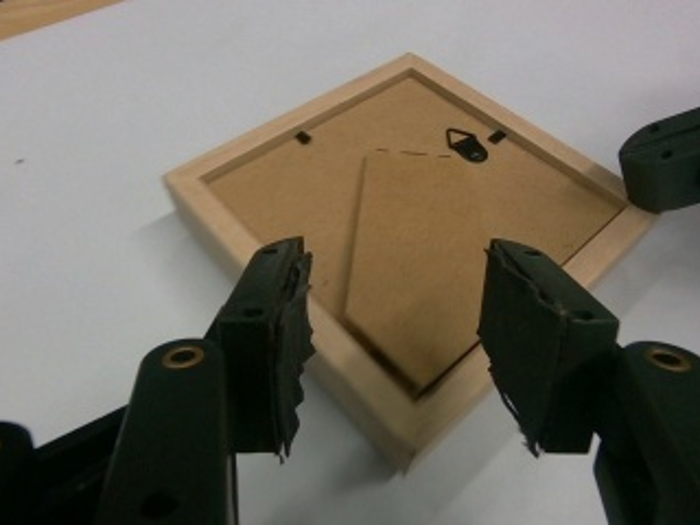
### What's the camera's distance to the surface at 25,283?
17.1 cm

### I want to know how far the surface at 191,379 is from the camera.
6.5 cm

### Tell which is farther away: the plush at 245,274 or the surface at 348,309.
This photo doesn't show any plush.

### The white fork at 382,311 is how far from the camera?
I can't see the white fork here.

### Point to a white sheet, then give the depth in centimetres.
53,165, 20.8 cm

